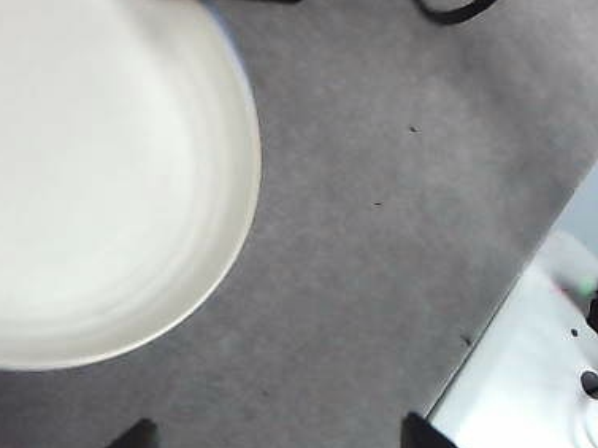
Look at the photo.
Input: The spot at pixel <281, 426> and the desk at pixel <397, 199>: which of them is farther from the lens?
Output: the desk at pixel <397, 199>
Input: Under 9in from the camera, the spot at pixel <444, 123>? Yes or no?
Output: no
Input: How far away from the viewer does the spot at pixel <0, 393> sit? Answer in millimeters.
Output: 313mm
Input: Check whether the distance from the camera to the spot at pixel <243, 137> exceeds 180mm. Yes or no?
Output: yes
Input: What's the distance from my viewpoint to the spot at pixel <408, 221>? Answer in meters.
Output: 0.487m
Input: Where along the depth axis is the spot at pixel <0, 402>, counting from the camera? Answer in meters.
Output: 0.312m
